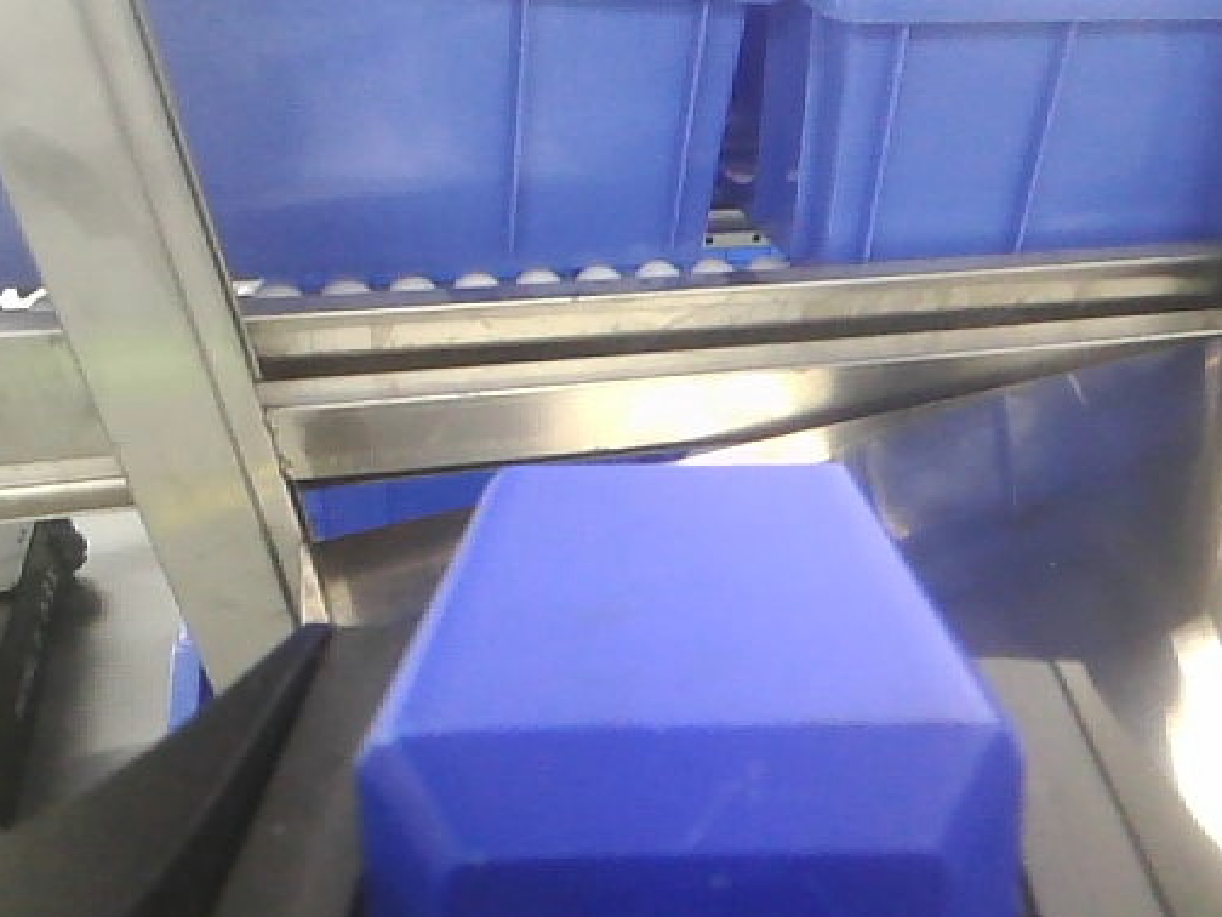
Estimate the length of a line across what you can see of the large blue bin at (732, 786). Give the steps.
Physical size: about 4.1 cm
Endpoints: (362, 786), (1019, 786)
Apparent size = 1019 - 362 = 657 px
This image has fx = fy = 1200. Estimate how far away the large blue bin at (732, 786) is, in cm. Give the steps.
Depth = focal length * physical size / apparent size = 1200 * 4.1 / 657 = 7.5 cm
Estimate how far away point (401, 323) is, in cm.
57.8
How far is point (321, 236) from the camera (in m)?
0.614
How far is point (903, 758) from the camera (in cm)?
7.4
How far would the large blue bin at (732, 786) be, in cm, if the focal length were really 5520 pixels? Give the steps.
Depth = focal length * physical size / apparent size = 5520 * 4.1 / 657 = 34.4 cm
